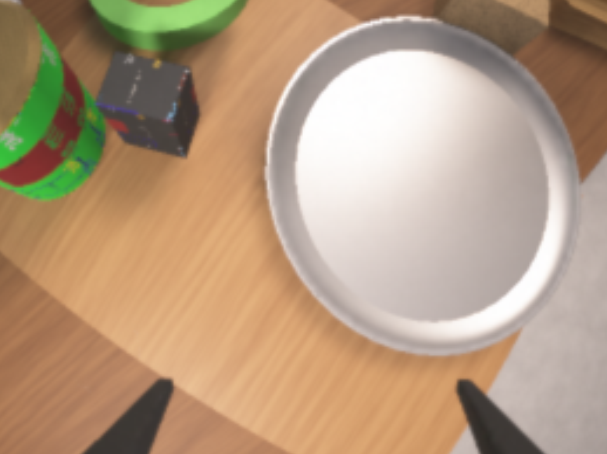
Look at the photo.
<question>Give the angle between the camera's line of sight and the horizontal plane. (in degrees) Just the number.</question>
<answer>80</answer>
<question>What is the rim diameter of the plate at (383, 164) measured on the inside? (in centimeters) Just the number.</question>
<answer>21.4</answer>
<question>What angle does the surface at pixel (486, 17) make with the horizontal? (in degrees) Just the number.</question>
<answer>90</answer>
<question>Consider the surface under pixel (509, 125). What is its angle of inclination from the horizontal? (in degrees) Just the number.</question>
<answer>0</answer>
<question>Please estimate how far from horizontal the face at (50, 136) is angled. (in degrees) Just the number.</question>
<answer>90</answer>
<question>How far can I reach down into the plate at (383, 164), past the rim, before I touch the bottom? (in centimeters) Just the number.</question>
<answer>1.4</answer>
